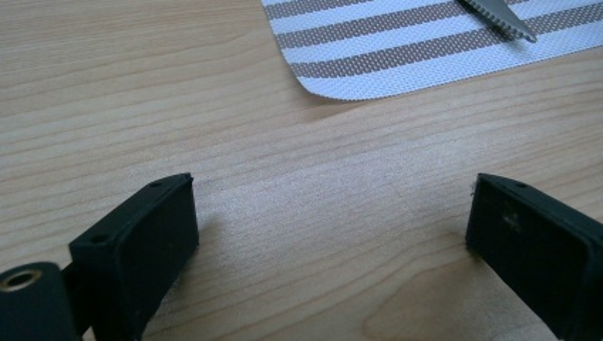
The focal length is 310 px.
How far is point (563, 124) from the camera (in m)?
0.121
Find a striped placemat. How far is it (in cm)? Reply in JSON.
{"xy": [369, 49], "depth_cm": 13.7}
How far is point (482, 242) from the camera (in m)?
0.083
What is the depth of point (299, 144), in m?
0.115
